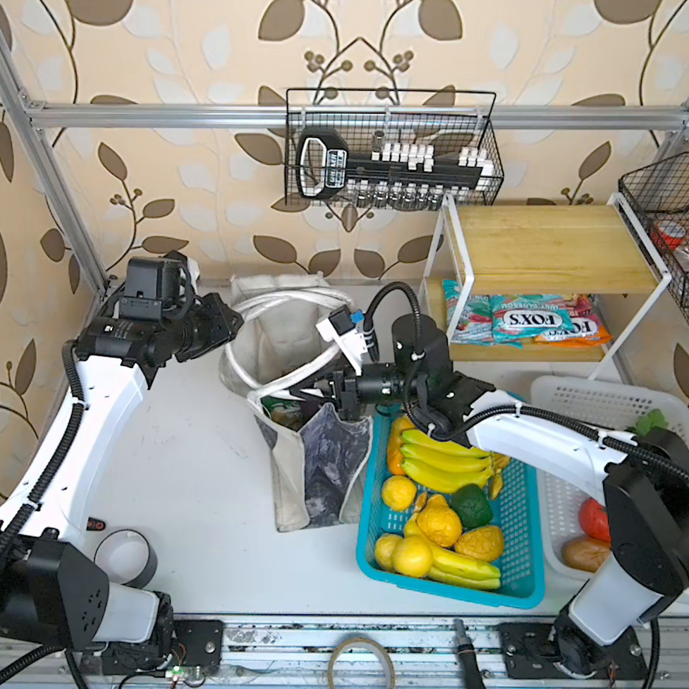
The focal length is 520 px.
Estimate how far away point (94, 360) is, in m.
0.522
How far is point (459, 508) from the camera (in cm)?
83.3
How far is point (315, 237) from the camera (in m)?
1.170
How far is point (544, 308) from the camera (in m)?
0.897
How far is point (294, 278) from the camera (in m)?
0.850
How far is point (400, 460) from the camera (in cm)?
88.8
